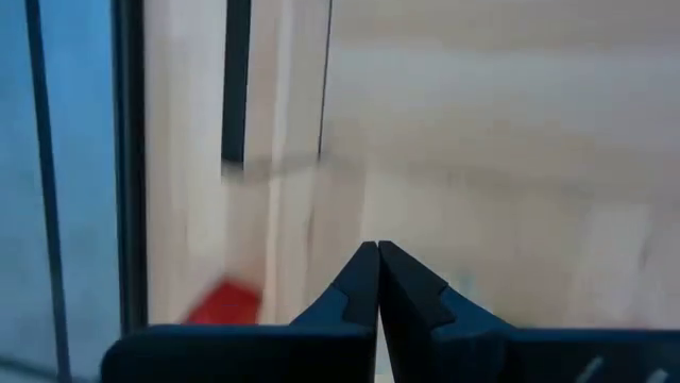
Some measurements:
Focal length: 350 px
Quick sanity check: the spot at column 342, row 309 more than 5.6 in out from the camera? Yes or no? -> no
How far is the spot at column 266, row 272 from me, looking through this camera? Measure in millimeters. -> 362 mm
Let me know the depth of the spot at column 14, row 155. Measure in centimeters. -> 107.1 cm
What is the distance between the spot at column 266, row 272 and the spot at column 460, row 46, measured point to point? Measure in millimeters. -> 277 mm
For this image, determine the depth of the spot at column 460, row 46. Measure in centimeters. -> 24.6 cm
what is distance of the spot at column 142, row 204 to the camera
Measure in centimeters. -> 37.9 cm
